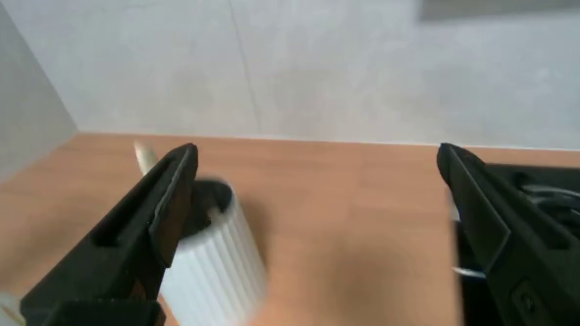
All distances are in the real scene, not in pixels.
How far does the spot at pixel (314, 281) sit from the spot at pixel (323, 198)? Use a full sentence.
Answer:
Taking depth into account, the spot at pixel (323, 198) and the spot at pixel (314, 281) are 214mm apart.
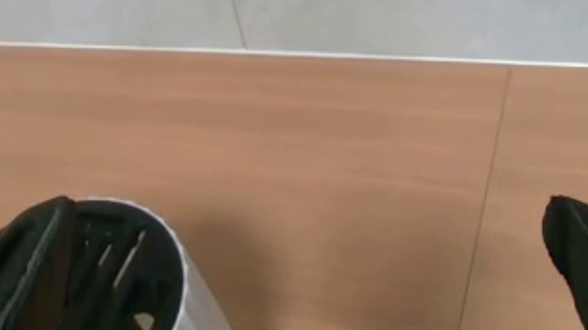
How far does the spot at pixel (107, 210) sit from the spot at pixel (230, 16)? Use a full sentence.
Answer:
Taking depth into account, the spot at pixel (230, 16) and the spot at pixel (107, 210) are 431mm apart.
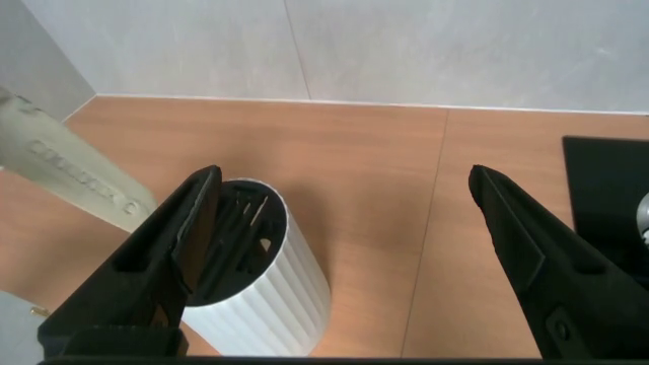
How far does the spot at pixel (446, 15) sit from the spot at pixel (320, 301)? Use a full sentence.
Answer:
Taking depth into account, the spot at pixel (320, 301) and the spot at pixel (446, 15) are 472mm apart.
